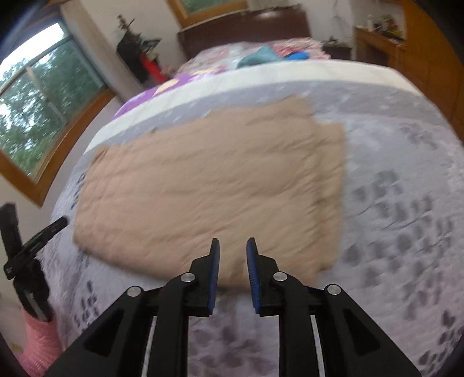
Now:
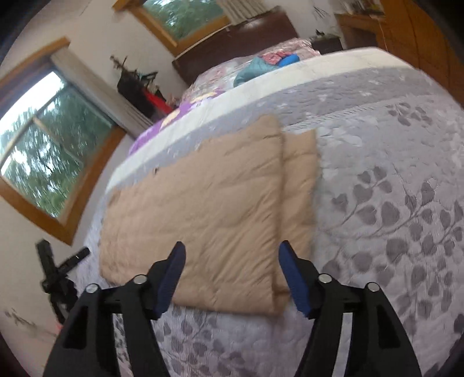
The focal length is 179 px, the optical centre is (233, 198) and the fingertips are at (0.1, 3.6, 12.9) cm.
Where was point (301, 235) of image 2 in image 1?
[333, 216]
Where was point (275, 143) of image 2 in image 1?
[310, 124]
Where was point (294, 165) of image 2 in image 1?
[326, 150]
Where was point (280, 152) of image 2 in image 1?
[316, 134]
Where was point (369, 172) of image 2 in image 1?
[384, 174]
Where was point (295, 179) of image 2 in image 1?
[328, 163]
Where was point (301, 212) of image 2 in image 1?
[334, 195]
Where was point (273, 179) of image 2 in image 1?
[313, 156]
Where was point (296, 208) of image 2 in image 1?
[329, 190]
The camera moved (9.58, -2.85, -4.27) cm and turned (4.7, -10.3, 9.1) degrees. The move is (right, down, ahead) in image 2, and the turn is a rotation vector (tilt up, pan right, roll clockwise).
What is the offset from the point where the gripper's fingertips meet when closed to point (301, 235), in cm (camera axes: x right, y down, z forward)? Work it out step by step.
In image 1: (333, 216)
Lens distortion: too large to triangulate
Estimated depth ≈ 17.8 cm
Right of the camera ≈ 7.3 cm
Down from the camera ≈ 3.9 cm
From the fingertips = (right, down, depth) - fingertips = (7.3, 3.9, 17.8) - (0.1, 3.6, 12.9) = (7.2, 0.3, 4.9) cm
Would the fingertips close on that exact spot? no
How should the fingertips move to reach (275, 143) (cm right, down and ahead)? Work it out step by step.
In image 1: (310, 124)
Lens distortion: too large to triangulate
Estimated depth ≈ 25.1 cm
Right of the camera ≈ 6.3 cm
Down from the camera ≈ -8.1 cm
From the fingertips = (right, down, depth) - fingertips = (6.3, -8.1, 25.1) - (0.1, 3.6, 12.9) = (6.2, -11.7, 12.2) cm
Would the fingertips close on that exact spot? no
